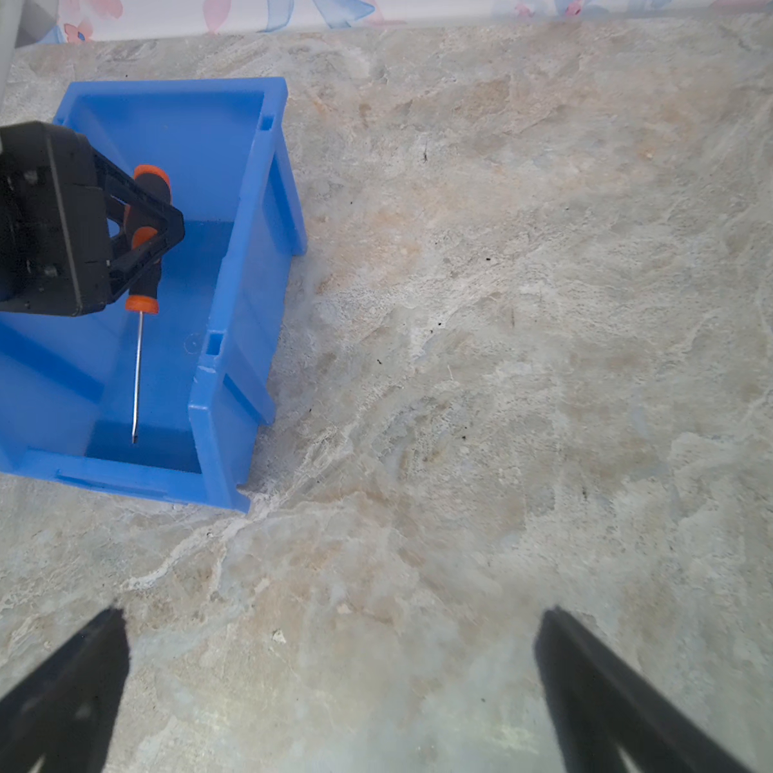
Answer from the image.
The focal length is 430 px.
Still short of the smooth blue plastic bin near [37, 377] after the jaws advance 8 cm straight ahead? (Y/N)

Y.

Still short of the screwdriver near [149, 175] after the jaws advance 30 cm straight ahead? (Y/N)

N.

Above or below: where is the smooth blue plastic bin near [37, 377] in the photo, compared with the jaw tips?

The smooth blue plastic bin near [37, 377] appears above the jaw tips in the photo.

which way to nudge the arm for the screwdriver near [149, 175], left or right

From what I can see, left.

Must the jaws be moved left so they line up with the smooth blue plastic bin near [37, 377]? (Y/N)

Y.

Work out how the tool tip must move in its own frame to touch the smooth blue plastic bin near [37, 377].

The gripper should go 18.6 cm left, 3.3 cm down and 19.0 cm forward.

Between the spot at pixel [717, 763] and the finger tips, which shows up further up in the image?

The finger tips are further up in the image.

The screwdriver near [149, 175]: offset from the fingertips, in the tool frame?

The hand-frame displacement from the fingertips to the screwdriver near [149, 175] is 10.4 cm left, 7.6 cm up and 21.4 cm forward.

